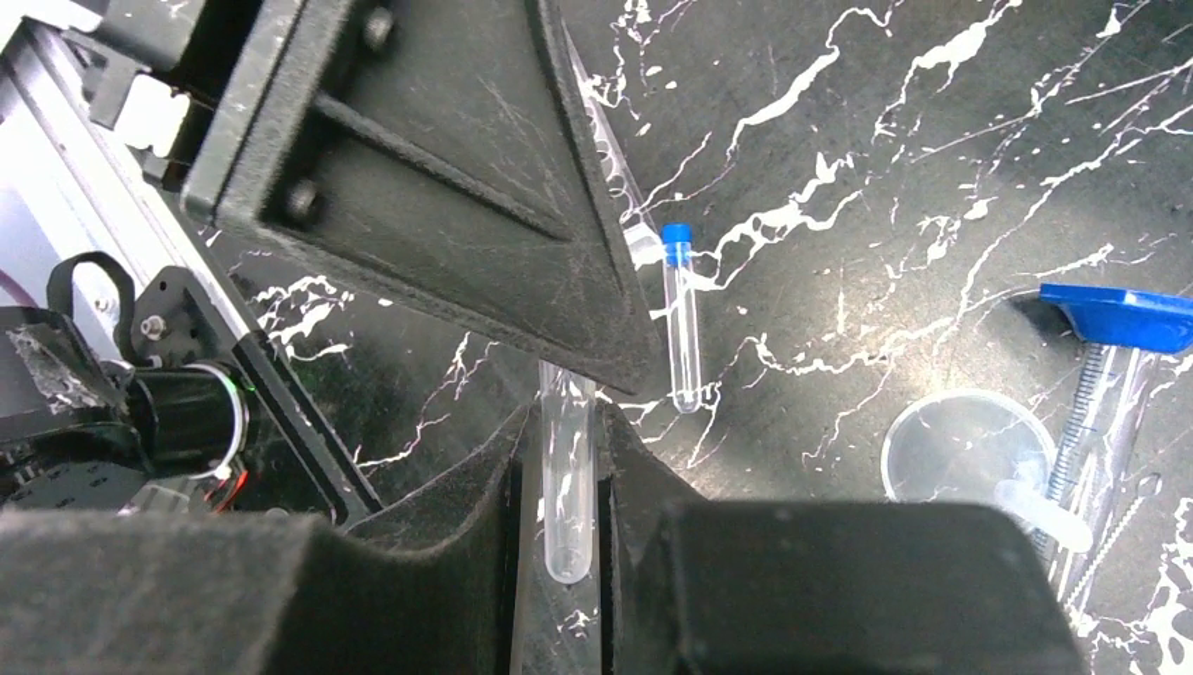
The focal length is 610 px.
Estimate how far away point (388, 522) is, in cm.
7.5
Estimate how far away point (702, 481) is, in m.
0.276
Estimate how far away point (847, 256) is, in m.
0.261
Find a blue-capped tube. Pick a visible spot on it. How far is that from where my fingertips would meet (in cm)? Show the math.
Where the fingertips would meet: at (565, 416), depth ≈ 14.9 cm
Blue-capped tube: at (677, 232), depth ≈ 27.3 cm
Forward = object depth - fingertip depth = 27.3 - 14.9 = 12.4 cm
Right of the fingertips ≈ 4.4 cm
Down from the fingertips ≈ -6.7 cm
Total distance = √(forward² + right² + down²) = √(12.4² + 4.4² + (-6.7)²) = 14.8 cm
